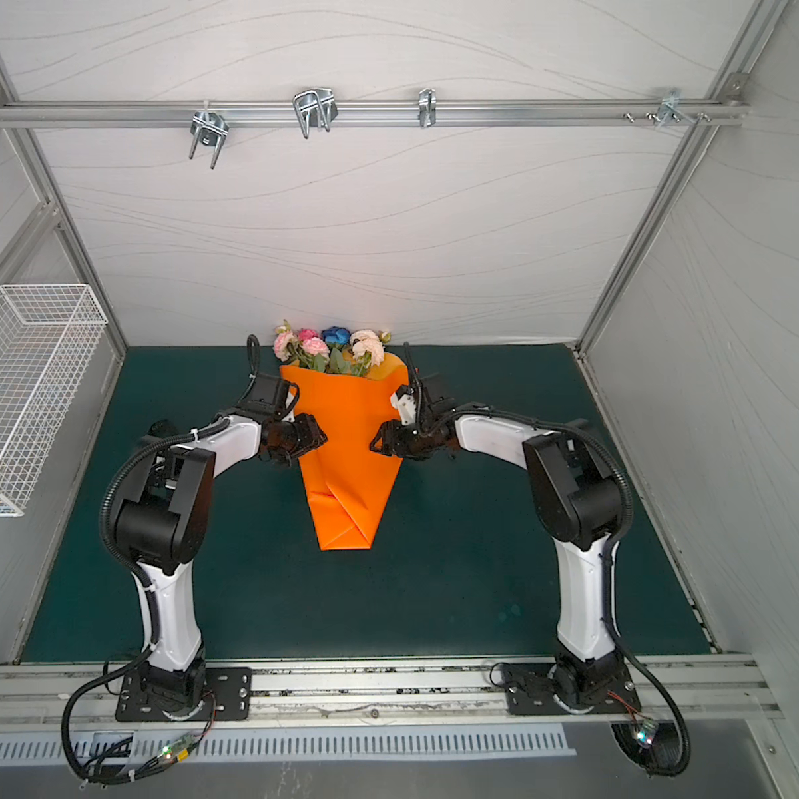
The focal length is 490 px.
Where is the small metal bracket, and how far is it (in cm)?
(427, 110), 80.3 cm
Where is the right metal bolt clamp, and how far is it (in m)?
(668, 107), 0.784 m
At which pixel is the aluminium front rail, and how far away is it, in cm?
(6, 695), 76.3 cm
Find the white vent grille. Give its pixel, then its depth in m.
(176, 748), 0.694 m
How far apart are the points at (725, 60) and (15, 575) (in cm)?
147.1
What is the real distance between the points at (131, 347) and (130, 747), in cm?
85.1
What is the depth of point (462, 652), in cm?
80.0
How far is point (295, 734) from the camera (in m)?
0.723
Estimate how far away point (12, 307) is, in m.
0.799
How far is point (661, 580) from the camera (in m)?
0.881
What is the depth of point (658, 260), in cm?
101.6
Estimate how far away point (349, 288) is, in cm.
114.0
